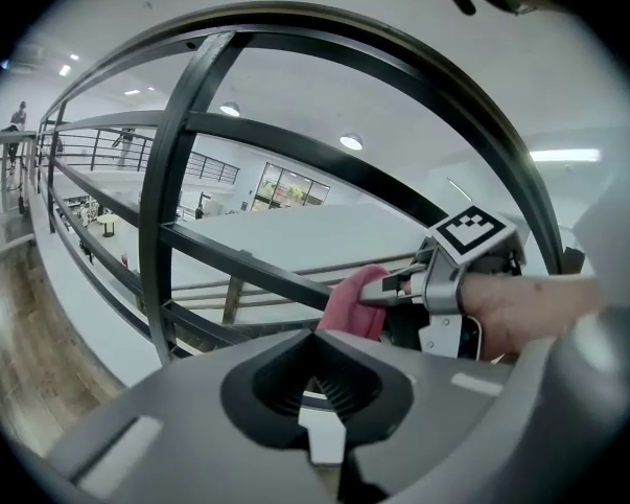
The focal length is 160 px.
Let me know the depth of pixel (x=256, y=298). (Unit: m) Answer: 1.798 meters.
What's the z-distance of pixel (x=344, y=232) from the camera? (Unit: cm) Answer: 156.5 centimeters.
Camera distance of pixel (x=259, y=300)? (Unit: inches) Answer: 71.0 inches.
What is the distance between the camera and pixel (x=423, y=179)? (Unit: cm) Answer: 237.6 centimeters.
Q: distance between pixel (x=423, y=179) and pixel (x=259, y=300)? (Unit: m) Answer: 3.274 meters.
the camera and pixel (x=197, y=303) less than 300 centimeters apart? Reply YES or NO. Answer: YES.
